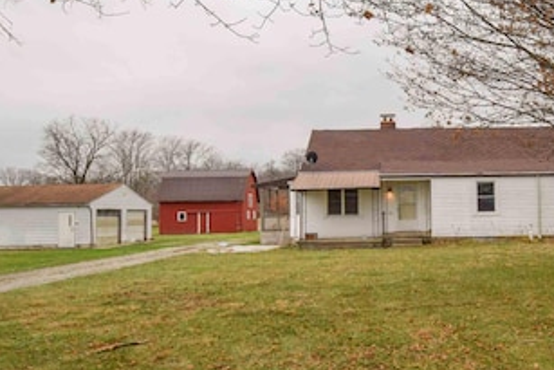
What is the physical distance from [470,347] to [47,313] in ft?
22.6

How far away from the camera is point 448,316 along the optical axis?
7745 millimetres

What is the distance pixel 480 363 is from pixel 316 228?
60.0 ft

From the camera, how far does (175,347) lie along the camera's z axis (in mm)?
7116

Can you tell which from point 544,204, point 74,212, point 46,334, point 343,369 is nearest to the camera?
point 343,369

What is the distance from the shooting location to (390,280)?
1146 cm

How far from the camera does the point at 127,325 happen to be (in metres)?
8.57

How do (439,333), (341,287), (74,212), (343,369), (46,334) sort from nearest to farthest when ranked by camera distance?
(343,369)
(439,333)
(46,334)
(341,287)
(74,212)

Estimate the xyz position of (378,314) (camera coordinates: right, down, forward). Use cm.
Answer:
(147, 187, 817)

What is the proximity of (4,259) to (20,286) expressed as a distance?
35.1ft

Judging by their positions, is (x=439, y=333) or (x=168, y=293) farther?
(x=168, y=293)

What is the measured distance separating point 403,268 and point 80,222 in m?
23.5

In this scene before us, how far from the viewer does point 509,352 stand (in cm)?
579

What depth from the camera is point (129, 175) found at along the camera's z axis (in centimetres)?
7759

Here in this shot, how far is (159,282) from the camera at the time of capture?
1340 cm

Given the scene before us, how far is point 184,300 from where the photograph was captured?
34.5ft

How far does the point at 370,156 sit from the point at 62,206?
1694 centimetres

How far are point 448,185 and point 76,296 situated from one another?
49.9ft

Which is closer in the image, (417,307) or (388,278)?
(417,307)

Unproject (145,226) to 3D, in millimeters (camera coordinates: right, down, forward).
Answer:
(-8013, 2649, 39083)

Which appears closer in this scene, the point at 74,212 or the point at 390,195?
the point at 390,195

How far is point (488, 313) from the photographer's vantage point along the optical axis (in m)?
7.75

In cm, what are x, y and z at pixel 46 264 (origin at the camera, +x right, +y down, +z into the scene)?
(-756, 269, 2146)
